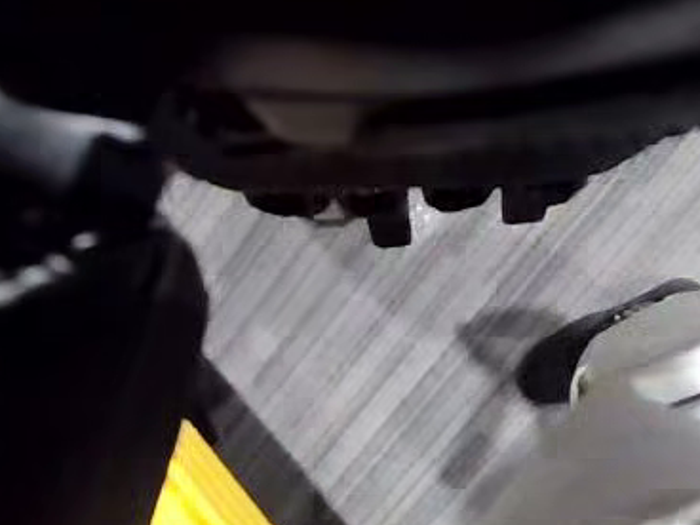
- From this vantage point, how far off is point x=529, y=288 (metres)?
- I'd estimate 0.608 metres.
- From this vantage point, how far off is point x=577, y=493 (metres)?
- I'd estimate 0.122 metres.
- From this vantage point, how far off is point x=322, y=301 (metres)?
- I'd estimate 0.703 metres.
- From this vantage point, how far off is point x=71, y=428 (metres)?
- I'd estimate 0.050 metres.
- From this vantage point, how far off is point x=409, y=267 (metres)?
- I'd estimate 0.663 metres.
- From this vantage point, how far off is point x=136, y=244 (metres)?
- I'd estimate 0.058 metres.
